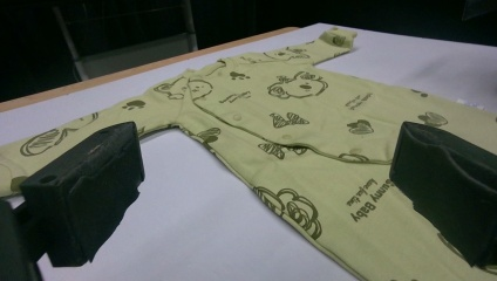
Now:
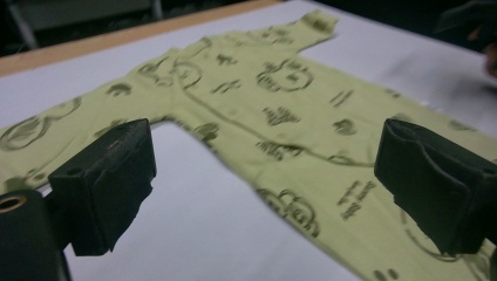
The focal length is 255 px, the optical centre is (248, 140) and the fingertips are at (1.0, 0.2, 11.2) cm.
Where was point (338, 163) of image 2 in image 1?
[349, 161]
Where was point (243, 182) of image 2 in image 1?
[240, 180]
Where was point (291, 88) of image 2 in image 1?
[302, 95]
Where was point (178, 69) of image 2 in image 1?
[190, 85]
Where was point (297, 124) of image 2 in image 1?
[305, 126]
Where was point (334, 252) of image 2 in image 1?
[338, 256]
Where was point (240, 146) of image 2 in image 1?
[241, 148]
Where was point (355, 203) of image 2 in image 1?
[369, 202]
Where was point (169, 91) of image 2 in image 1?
[178, 104]
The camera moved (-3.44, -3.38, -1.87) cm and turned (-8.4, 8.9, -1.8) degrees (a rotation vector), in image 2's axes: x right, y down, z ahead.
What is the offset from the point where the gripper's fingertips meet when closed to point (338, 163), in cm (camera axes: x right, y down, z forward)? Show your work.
Same point in image 1: (349, 161)
Lens distortion: small
With the camera's turn undone = (349, 161) rotated by (8.4, -8.9, 1.8) degrees = (305, 126)
Shift in y = 126 - 163 = -37 px
Pixels from centre = 126 - 140 = -14 px
Depth = (focal length · move down - pixels from centre · move ahead) / shift = (255 · (-3.38) - (-14) · (-1.87)) / (-37) = (-861.9 - 26.18) / (-37) = -888.08 / (-37) = 24.0 cm
Right of the camera = (x - centre x) · depth / focal length = (338 - 248) · 24.0 / 255 = 8.5 cm
Down from the camera = (y - centre y) · depth / focal length = (163 - 140) · 24.0 / 255 = 2.2 cm
From the fingertips = (right, down, depth) - fingertips = (8.5, 2.2, 24.0) - (1.0, 0.2, 11.2) = (7.5, 2.0, 12.8) cm
Between the fingers? no
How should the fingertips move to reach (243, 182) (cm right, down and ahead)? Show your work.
Same point in image 1: (240, 180)
Lens distortion: small
With the camera's turn undone = (240, 180) rotated by (8.4, -8.9, 1.8) degrees = (199, 142)
Shift in x = 199 - 243 = -44 px
Pixels from centre = 199 - 248 = -49 px
Depth = (focal length · move right - pixels from centre · move ahead) / shift = (255 · (-3.44) - (-49) · (-1.87)) / (-44) = (-877.2 - 91.63) / (-44) = -968.83 / (-44) = 22.0 cm
Right of the camera = (x - centre x) · depth / focal length = (243 - 248) · 22.0 / 255 = -0.4 cm
Down from the camera = (y - centre y) · depth / focal length = (182 - 140) · 22.0 / 255 = 3.6 cm
From the fingertips = (right, down, depth) - fingertips = (-0.4, 3.6, 22.0) - (1.0, 0.2, 11.2) = (-1.4, 3.4, 10.8) cm
Between the fingers? no
